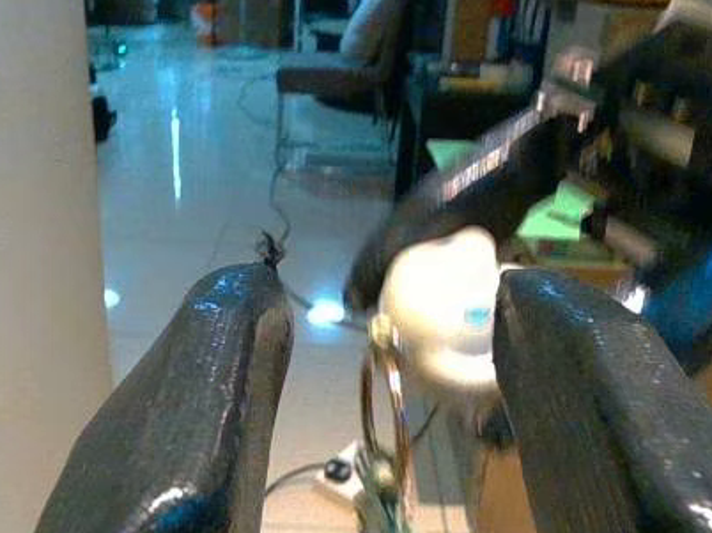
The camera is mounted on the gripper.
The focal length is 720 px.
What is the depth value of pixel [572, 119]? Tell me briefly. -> Roughly 17.0 centimetres.
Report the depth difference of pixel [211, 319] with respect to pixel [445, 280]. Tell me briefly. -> Just about -7.0 centimetres.
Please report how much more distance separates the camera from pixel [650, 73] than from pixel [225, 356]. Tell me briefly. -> I'd say 8.8 centimetres.
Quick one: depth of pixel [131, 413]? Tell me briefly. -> It's 6.7 centimetres away.
